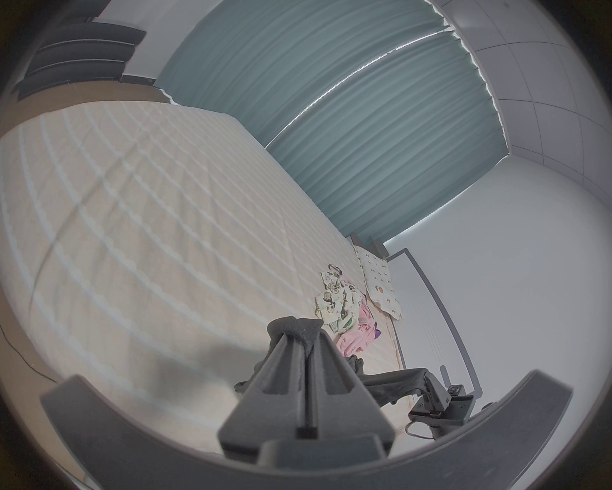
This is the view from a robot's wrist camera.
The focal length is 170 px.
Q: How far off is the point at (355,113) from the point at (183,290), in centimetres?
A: Best guess: 173.0 cm.
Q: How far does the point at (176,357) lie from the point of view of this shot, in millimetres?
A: I'd say 178 mm.
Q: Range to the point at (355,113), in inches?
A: It's 47.9 in away.
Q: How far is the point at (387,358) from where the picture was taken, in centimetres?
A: Depth: 79.3 cm.
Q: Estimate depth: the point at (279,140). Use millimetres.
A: It's 1403 mm away.
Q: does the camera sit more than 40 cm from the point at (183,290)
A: no
